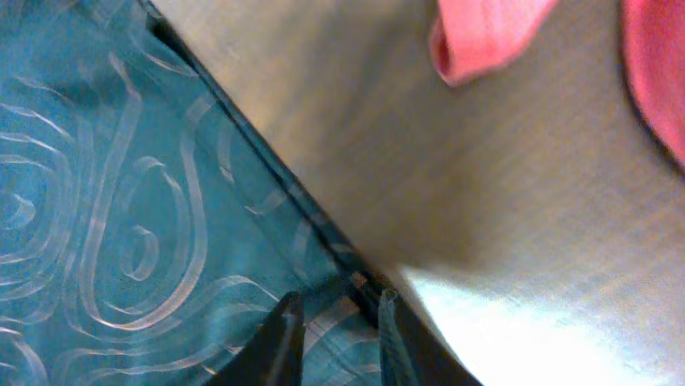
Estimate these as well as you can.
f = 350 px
Question: Side of the coral-red garment at (645, 54) with respect to the end effector: left or right?
Answer: Right.

